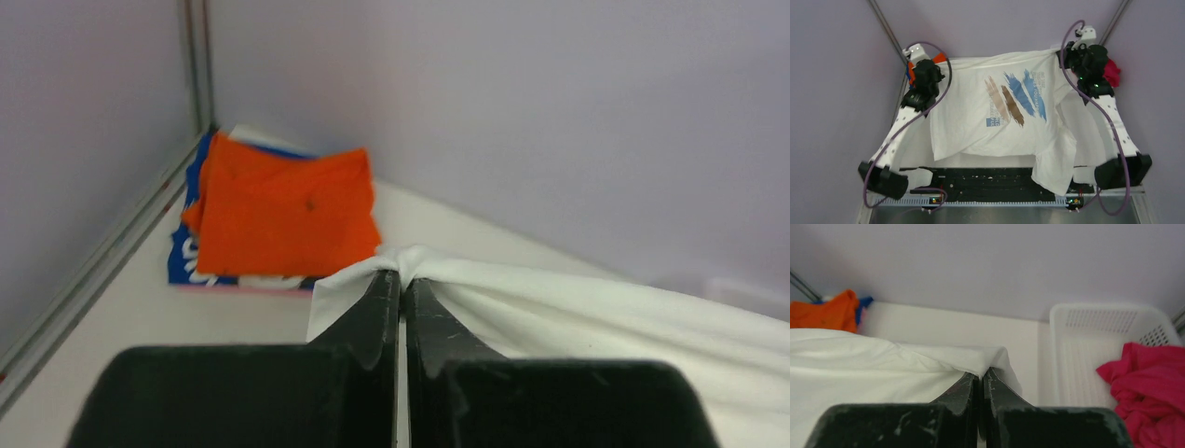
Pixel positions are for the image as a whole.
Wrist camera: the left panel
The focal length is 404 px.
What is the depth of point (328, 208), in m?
0.562
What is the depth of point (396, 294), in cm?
11.2
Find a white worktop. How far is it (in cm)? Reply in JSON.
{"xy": [141, 318], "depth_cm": 47.6}
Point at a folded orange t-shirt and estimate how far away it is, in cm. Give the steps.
Position in the image: (281, 214)
Endpoints: (198, 201), (373, 218)
Span in pixels = √((373 - 198)² + (218 - 201)²) = 176 px
Physical span ≈ 23.0 cm
Depth = focal length · physical span / span in pixels = 404 · 23.0 / 176 = 52.8 cm
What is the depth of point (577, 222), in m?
0.705
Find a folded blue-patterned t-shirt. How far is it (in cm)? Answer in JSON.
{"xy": [181, 257], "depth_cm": 48.7}
